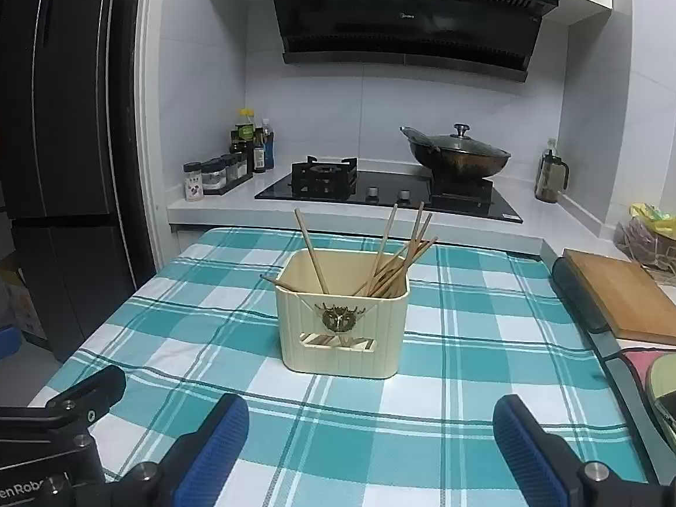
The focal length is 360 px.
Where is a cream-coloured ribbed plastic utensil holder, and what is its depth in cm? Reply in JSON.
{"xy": [373, 352], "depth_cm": 44.6}
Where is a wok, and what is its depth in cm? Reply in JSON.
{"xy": [457, 158], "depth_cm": 92.7}
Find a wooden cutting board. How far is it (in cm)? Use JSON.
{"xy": [629, 297], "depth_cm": 53.4}
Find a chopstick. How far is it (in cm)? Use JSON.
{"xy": [321, 274], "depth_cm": 50.1}
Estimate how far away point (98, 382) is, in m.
0.12
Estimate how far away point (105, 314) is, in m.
1.06
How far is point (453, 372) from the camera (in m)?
0.48
